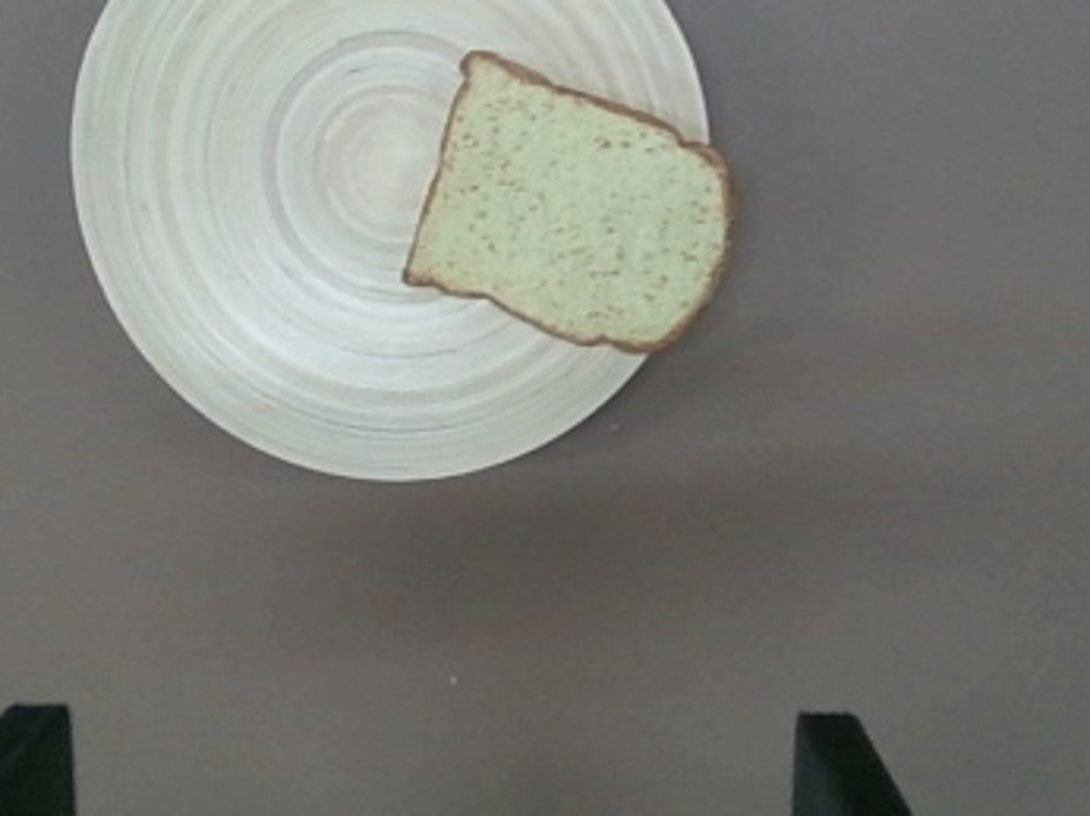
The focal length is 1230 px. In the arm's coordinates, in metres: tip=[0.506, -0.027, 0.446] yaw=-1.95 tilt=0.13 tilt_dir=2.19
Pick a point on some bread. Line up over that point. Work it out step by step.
Bread: pixel (574, 212)
Where the gripper would land: (558, 235)
Offset right in the image ≈ 0.008 m
Offset up in the image ≈ 0.011 m
Image right, in the arm's axes = (cos(yaw), sin(yaw)) = (cos(-1.95), sin(-1.95)) = (-0.370, -0.929)
Image up, in the arm's axes = (-sin(yaw), cos(yaw)) = (0.929, -0.370)
Move = offset right × image right + offset up × image up = 0.008 × (-0.370, -0.929) + 0.011 × (0.929, -0.370) = (0.007, -0.012) m
Goal = tip + move = (0.506, -0.027) + (0.007, -0.012) = (0.513, -0.039) m
Distance to move = √(0.007² + (-0.012)²) = 0.014 m
Lined up already (within 0.02 m)? 0.014 < 0.02, so yes
